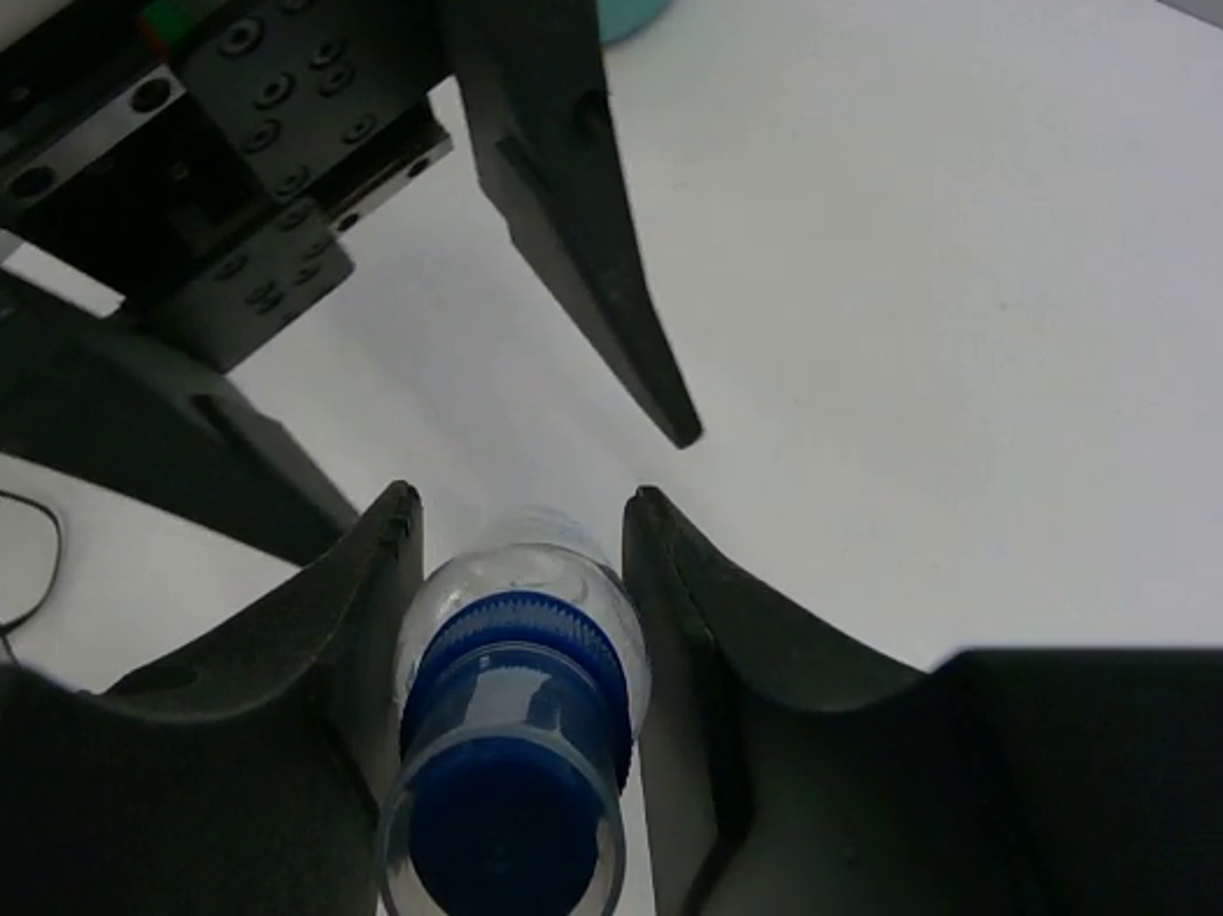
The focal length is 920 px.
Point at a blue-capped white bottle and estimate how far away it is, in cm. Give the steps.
Position in the image: (520, 660)
Endpoints: (398, 705), (637, 729)
Size in the image = sqrt((637 - 398)^2 + (729 - 705)^2) = 240 px
Physical size ≈ 2.5 cm
Depth = focal length * physical size / size in the image = 920 * 2.5 / 240 = 9.6 cm
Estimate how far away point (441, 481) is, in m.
0.484
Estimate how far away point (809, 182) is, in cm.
48.5
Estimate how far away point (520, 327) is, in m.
0.506
